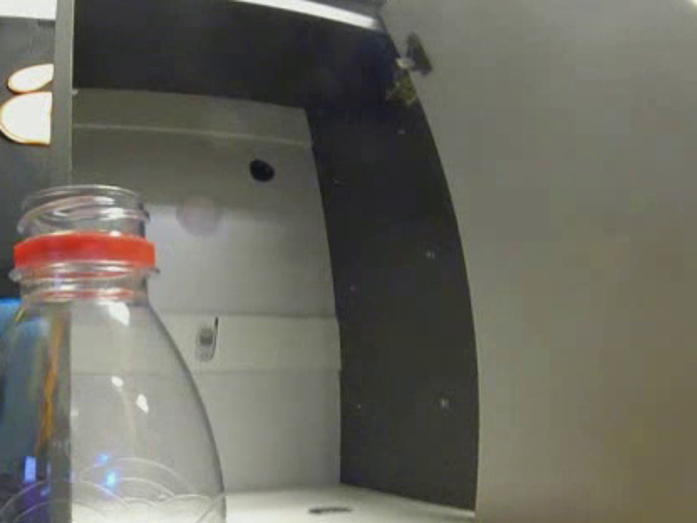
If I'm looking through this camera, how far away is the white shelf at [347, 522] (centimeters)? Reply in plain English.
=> The white shelf at [347, 522] sits 43.5 centimetres from the camera.
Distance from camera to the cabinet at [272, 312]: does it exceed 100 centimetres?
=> no
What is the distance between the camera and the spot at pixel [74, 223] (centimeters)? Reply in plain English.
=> The distance between the lens and the spot at pixel [74, 223] is 9.6 centimetres.
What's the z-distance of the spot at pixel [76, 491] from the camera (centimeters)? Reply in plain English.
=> The spot at pixel [76, 491] sits 7.7 centimetres from the camera.
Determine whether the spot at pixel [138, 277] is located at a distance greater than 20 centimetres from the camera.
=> no
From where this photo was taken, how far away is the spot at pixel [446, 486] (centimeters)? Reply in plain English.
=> In camera coordinates, the spot at pixel [446, 486] has a depth of 49.3 centimetres.
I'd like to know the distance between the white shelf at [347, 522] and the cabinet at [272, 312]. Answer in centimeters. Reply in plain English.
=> In the real scene, the white shelf at [347, 522] and the cabinet at [272, 312] are separated by 34.2 centimetres, point to point.
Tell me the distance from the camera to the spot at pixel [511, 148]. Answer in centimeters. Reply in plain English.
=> Along the camera's viewing axis, the spot at pixel [511, 148] is 45.3 centimetres out.
